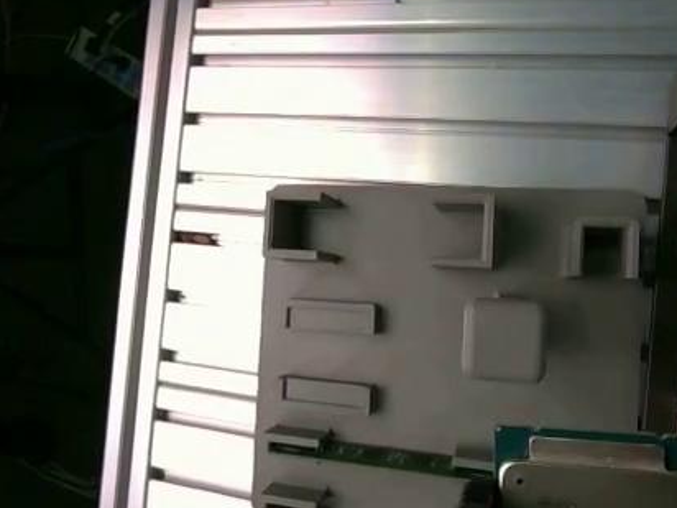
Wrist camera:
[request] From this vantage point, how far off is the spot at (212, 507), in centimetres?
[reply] The spot at (212, 507) appears at a camera distance of 35.2 cm.
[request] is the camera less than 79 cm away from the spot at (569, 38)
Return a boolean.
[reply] true
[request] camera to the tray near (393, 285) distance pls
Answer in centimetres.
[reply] In this image, the depth of the tray near (393, 285) is roughly 33.6 cm.
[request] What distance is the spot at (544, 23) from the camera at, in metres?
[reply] Relative to the camera, the spot at (544, 23) sits at a depth of 0.328 m.
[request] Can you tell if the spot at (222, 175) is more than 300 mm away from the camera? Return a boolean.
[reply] true
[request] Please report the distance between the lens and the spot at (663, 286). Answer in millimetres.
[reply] The range from the camera to the spot at (663, 286) is 297 mm.
